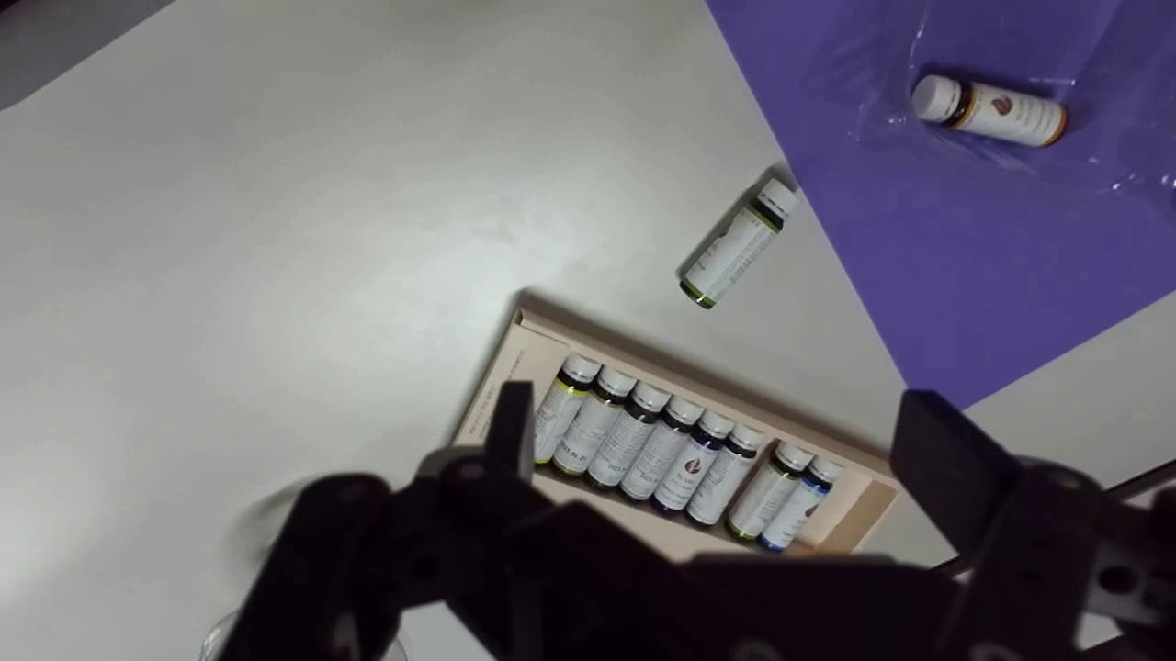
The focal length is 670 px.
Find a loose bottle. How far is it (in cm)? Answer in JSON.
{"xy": [735, 249], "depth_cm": 37.3}
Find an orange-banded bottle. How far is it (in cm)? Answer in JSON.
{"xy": [1011, 115], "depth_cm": 35.0}
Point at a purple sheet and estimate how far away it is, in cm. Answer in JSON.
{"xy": [955, 294], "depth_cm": 42.2}
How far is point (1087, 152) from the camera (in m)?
0.39
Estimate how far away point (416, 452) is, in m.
0.43
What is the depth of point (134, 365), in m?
0.38
